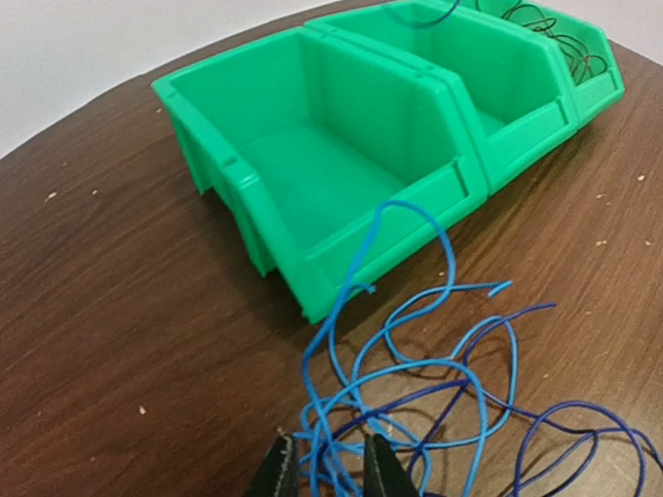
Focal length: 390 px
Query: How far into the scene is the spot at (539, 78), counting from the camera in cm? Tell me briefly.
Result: About 24.1cm.
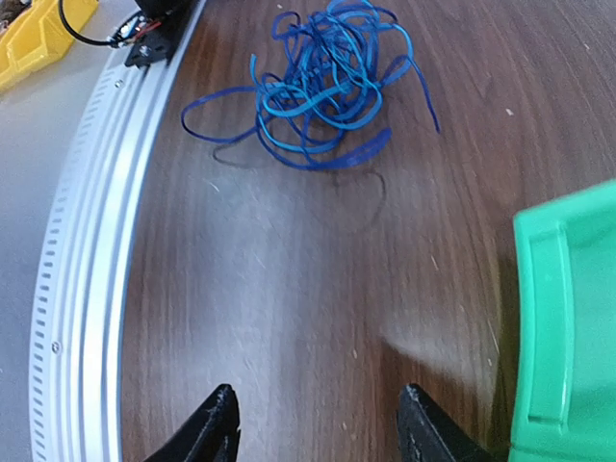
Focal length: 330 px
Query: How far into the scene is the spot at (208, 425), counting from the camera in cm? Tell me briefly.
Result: About 6.9cm.
